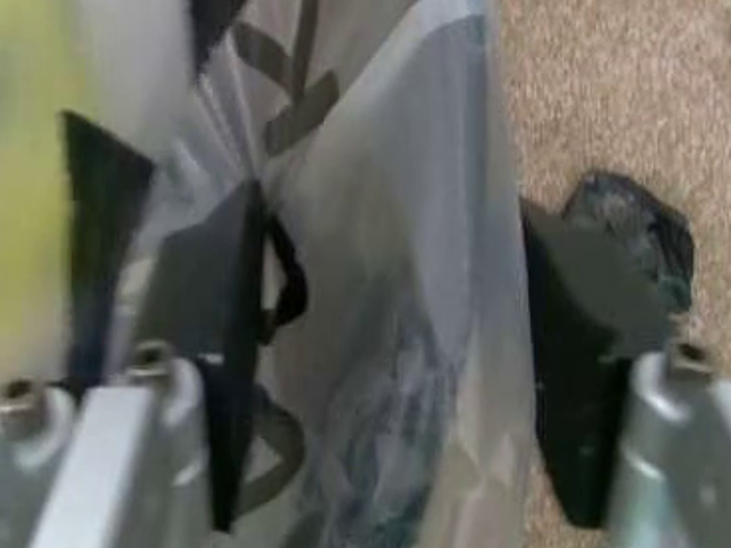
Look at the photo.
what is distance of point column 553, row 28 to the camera Roughly 350 millimetres from the viewpoint.
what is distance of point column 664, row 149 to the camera Roughly 334 millimetres from the viewpoint.
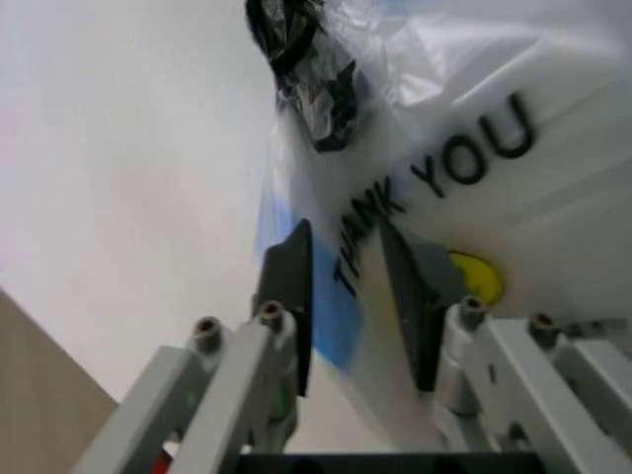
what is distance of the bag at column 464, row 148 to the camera Roughly 234 millimetres from the viewpoint.
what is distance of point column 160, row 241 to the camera Roughly 472 millimetres from the viewpoint.
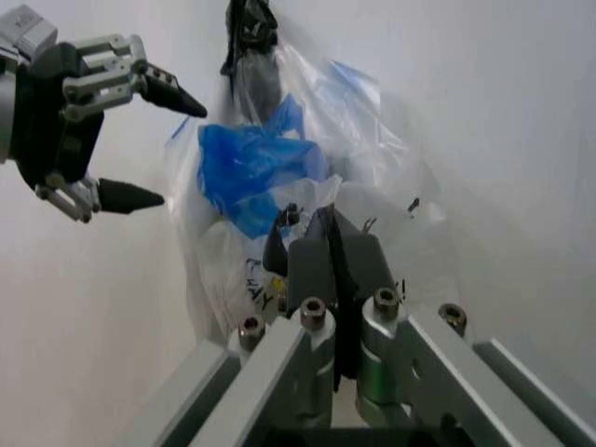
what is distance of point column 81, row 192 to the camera Roughly 241 millimetres from the viewpoint.
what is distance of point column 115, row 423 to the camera Roughly 596 millimetres from the viewpoint.
